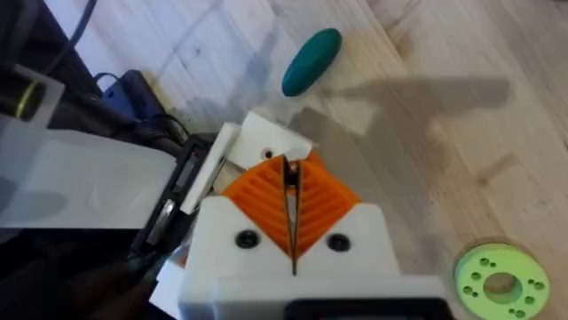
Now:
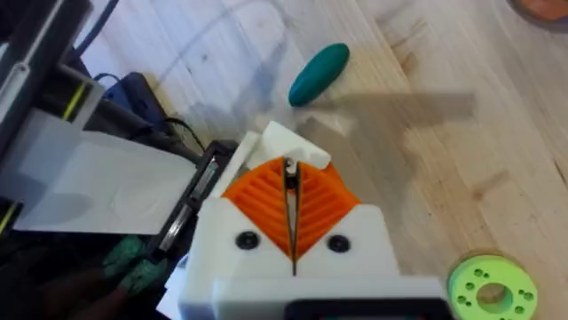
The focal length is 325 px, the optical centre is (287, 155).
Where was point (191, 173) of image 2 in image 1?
[171, 167]
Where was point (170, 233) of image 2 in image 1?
[157, 227]
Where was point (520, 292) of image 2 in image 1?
[530, 281]
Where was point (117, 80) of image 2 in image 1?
[116, 79]
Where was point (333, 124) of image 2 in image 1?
[329, 112]
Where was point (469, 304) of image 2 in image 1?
[475, 294]
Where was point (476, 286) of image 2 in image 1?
[482, 276]
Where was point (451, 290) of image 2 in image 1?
[456, 279]
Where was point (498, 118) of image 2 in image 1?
[501, 98]
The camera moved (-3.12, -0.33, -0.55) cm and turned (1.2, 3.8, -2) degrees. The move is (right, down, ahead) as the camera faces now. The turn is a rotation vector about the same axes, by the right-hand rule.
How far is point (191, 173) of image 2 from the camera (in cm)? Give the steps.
In image 1: (171, 167)
Lens distortion: small
Corrected for the turn = (171, 167) rotated by (-1.2, -3.8, 2) degrees = (145, 170)
Parallax in x = 145 - 191 = -46 px
Pixels from centre = 145 - 287 = -142 px
Depth = (focal length × move right - pixels from centre × move ahead) / parallax = (325 × (-3.12) - (-142) × (-0.55)) / (-46) = (-1014 - 78.1) / (-46) = -1092.1 / (-46) = 23.7 cm
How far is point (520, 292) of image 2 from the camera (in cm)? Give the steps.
In image 1: (530, 281)
Lens distortion: small
Corrected for the turn = (530, 281) rotated by (-1.2, -3.8, 2) degrees = (495, 291)
Parallax in x = 495 - 520 = -25 px
Pixels from centre = 495 - 287 = 208 px
Depth = (focal length × move right - pixels from centre × move ahead) / parallax = (325 × (-3.12) - 208 × (-0.55)) / (-25) = (-1014 - (-114.4)) / (-25) = -899.6 / (-25) = 36.0 cm
